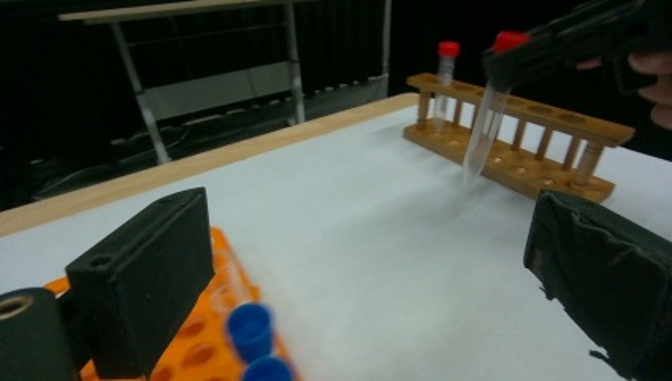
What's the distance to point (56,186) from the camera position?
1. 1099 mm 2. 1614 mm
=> 2
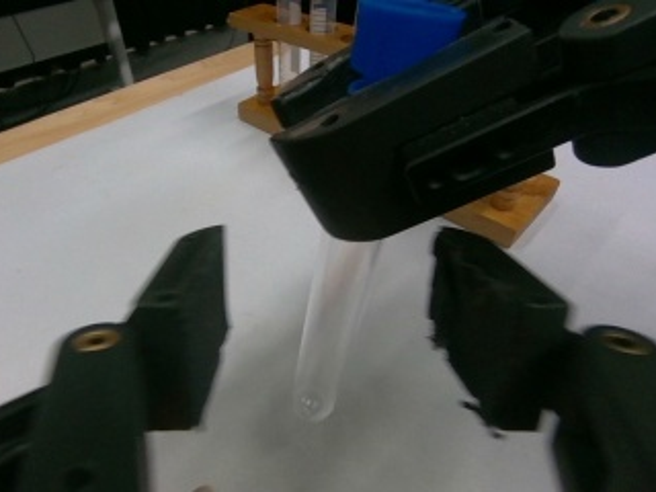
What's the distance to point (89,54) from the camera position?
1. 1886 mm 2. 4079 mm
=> 1
